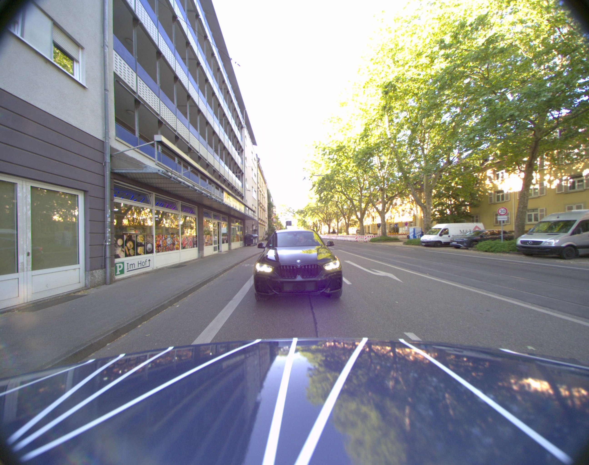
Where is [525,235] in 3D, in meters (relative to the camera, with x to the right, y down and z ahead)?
(13.84, 0.06, 12.43)

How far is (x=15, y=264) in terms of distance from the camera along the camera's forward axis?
12.8 feet

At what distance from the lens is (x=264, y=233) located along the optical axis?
4624cm

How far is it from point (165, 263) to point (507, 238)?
971 inches

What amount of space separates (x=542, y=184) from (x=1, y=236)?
37.7 m

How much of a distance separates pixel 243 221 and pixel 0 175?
20.2 m

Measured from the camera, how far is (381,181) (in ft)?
99.0

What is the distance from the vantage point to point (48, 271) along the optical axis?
4454 millimetres

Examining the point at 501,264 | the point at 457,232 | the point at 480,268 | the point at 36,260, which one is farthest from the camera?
the point at 457,232

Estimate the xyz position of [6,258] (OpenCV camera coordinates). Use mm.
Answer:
(-5257, 434, 3757)

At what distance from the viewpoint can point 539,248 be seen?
11237mm

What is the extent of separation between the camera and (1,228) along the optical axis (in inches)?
147

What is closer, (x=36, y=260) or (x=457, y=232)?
(x=36, y=260)

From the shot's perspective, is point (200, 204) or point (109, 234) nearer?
point (109, 234)

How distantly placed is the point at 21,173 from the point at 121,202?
388cm

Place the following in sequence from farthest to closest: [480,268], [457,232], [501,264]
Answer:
1. [457,232]
2. [501,264]
3. [480,268]

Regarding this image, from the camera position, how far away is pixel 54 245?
459cm

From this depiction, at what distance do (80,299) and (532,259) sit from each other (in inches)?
788

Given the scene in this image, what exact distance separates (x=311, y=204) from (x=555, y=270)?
71468 millimetres

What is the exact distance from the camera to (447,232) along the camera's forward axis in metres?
20.7

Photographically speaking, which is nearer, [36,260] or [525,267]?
[36,260]

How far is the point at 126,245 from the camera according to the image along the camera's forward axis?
21.7 ft

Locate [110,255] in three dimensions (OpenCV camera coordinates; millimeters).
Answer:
(-5255, 596, 5871)
